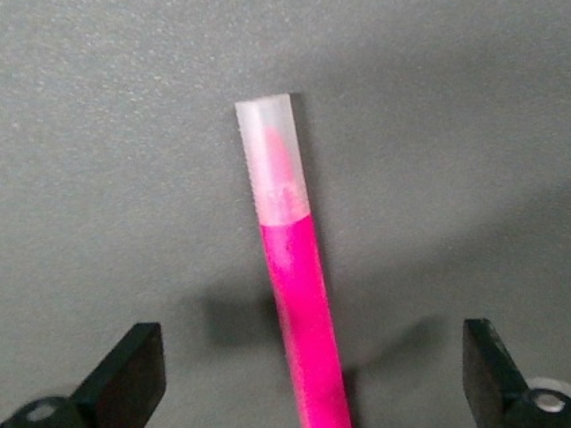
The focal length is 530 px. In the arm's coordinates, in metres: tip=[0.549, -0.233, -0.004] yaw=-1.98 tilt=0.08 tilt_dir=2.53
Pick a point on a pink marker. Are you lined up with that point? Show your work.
Pink marker: at (267, 128)
Spot straight below the gripper: (315, 356)
Offset right in the image: about -0.011 m
Offset up in the image: about 0.073 m
Image right, in the arm's axes = (cos(yaw), sin(yaw)) = (cos(-1.98), sin(-1.98)) = (-0.398, -0.917)
Image up, in the arm's axes = (-sin(yaw), cos(yaw)) = (0.917, -0.398)
Move = offset right * image right + offset up * image up = -0.011 * (-0.398, -0.917) + 0.073 * (0.917, -0.398) = (0.071, -0.019) m
New position = tip + move = (0.549, -0.233) + (0.071, -0.019) = (0.620, -0.252) m
Length of the move = sqrt(0.071^2 + (-0.019)^2) = 0.073 m
Lined up (within 0.02 m)? 0.073 >= 0.02, so no
